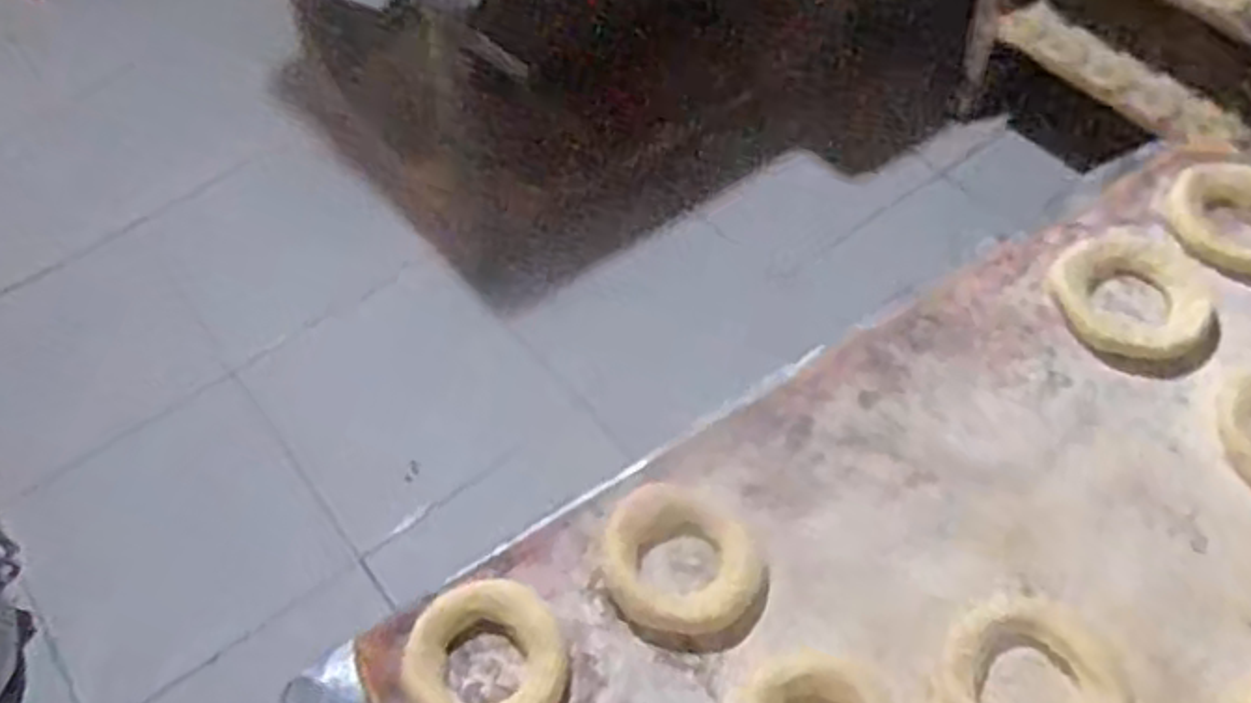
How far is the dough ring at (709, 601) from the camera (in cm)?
51.8
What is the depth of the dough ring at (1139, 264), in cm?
59.4
